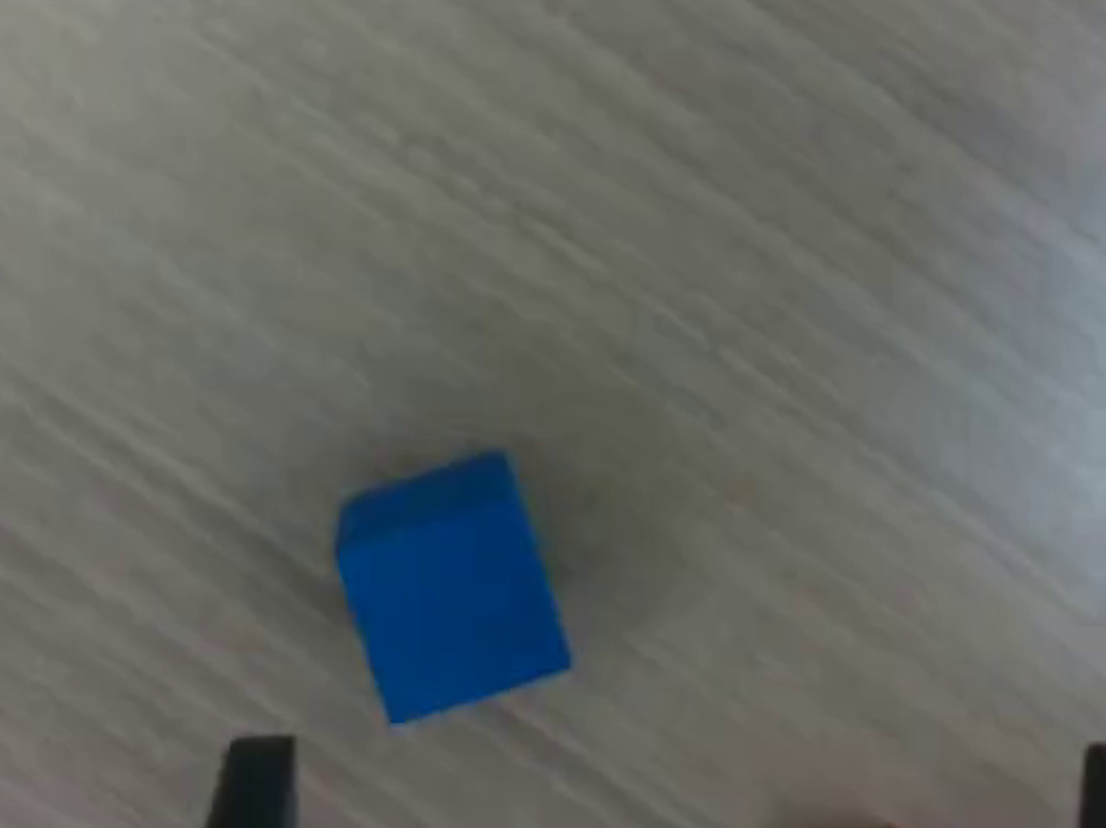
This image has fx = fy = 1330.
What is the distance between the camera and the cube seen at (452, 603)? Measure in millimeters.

about 174mm

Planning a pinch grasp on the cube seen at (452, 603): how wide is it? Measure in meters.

about 0.025m

